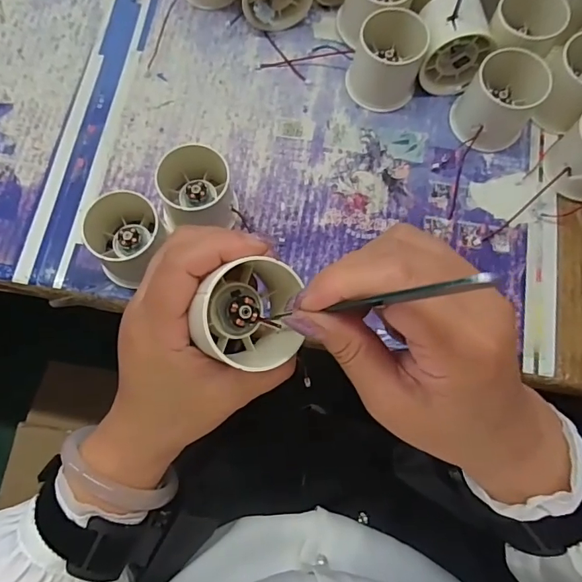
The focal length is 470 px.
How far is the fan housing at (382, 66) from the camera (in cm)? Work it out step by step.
Edges: (405, 8), (371, 111)
Real span ≈ 8.5 cm
Span in pixels = √((405 − 371)² + (111 − 8)²) = 108 px
Distance = focal length × real span / span in pixels = 470 × 8.5 / 108 = 37.0 cm
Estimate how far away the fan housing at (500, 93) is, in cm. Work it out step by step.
Edges: (530, 51), (467, 144)
Real span ≈ 8.6 cm
Span in pixels = √((530 − 467)² + (144 − 51)²) = 112 px
Distance = focal length × real span / span in pixels = 470 × 8.6 / 112 = 36.1 cm
